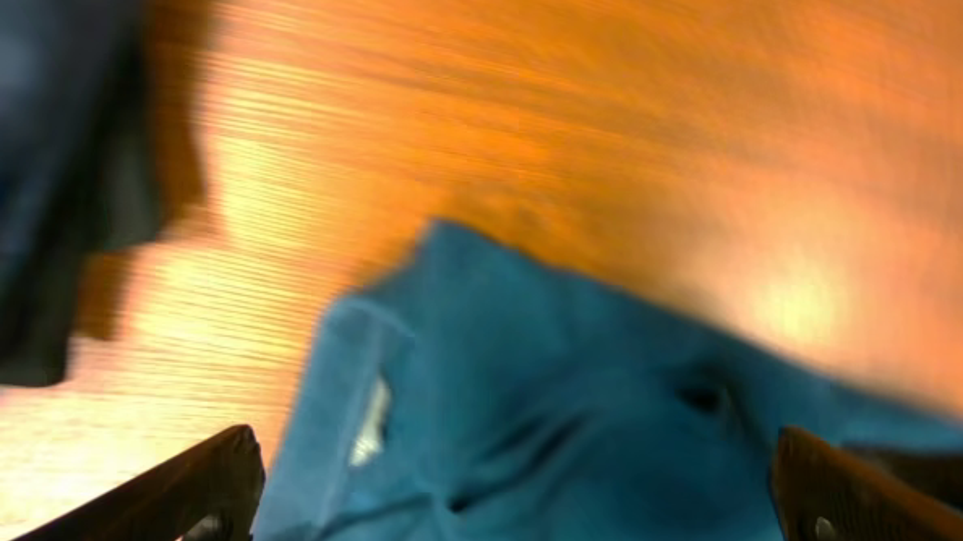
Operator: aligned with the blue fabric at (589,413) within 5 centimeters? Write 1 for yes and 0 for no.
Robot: 0
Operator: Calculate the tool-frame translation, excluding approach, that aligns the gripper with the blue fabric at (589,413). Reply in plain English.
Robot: The gripper should go 3.6 centimeters to the right and 11.5 centimeters down.
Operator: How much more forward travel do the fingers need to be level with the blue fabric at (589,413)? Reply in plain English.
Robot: About 13.9 centimeters along the axis.
